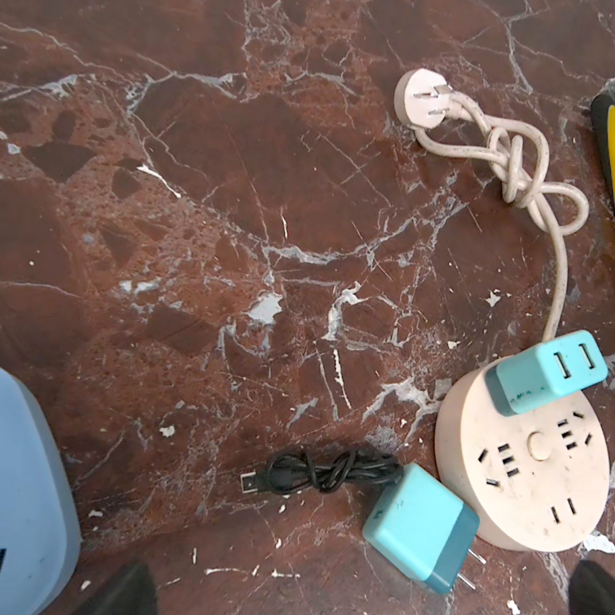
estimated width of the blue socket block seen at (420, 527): 0.049 m.
